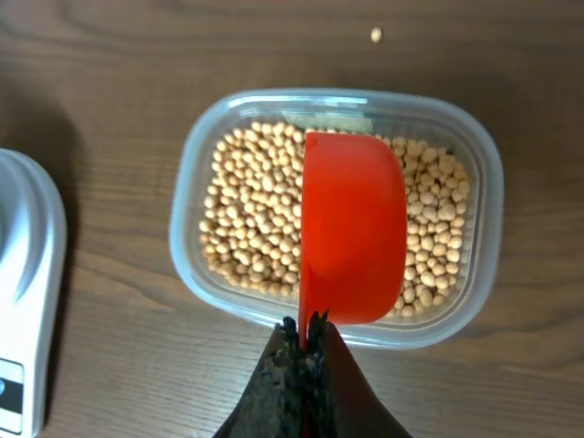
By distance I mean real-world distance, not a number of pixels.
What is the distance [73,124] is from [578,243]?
377mm

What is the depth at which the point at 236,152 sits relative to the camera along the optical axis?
224 millimetres

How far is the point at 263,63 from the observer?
28.8cm

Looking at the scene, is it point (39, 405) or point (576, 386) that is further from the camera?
point (39, 405)

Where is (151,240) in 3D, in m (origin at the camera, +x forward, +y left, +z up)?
(0.299, 0.106, -0.016)

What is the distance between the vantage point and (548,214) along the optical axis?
0.747 ft

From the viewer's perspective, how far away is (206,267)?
214 mm

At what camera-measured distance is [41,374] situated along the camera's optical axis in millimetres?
299

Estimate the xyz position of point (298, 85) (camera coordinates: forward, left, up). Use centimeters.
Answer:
(27.9, -0.5, 9.4)

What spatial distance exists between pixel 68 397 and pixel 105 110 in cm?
23.0

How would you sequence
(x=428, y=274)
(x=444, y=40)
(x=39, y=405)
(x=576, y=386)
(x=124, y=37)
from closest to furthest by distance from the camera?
(x=428, y=274)
(x=576, y=386)
(x=444, y=40)
(x=39, y=405)
(x=124, y=37)

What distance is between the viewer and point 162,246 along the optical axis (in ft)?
0.97

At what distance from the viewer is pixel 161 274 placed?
294mm

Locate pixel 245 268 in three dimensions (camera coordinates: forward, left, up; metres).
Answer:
(0.220, 0.026, -0.027)

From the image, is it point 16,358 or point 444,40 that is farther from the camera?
point 16,358

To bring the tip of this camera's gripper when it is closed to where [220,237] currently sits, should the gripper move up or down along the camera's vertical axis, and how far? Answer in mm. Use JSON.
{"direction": "up", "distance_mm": 24}

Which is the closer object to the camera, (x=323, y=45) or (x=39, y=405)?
(x=323, y=45)

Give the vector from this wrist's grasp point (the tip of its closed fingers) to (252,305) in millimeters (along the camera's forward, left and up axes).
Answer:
(104, 20, -9)

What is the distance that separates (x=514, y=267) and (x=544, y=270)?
16 mm

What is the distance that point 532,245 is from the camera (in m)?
0.23

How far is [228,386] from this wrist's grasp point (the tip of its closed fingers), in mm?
199

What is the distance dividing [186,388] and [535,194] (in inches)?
10.29

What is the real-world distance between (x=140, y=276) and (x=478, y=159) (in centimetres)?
24.3

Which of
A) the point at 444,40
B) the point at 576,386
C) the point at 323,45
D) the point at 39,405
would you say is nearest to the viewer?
the point at 576,386

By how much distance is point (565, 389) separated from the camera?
21.6cm

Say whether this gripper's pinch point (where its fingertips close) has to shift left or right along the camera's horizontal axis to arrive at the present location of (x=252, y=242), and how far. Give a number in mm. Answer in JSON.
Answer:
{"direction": "left", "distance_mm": 22}

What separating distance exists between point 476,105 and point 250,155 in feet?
0.47
